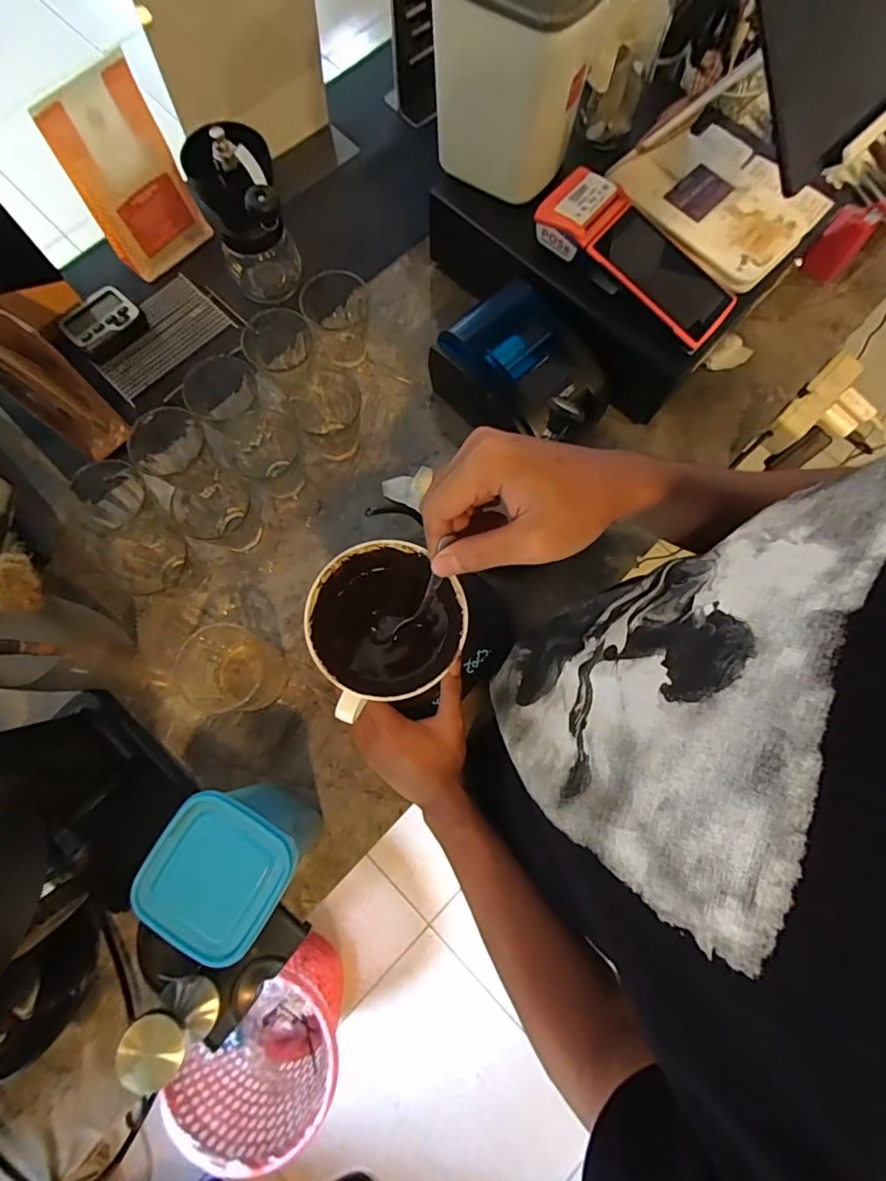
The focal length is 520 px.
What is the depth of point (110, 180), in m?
0.578
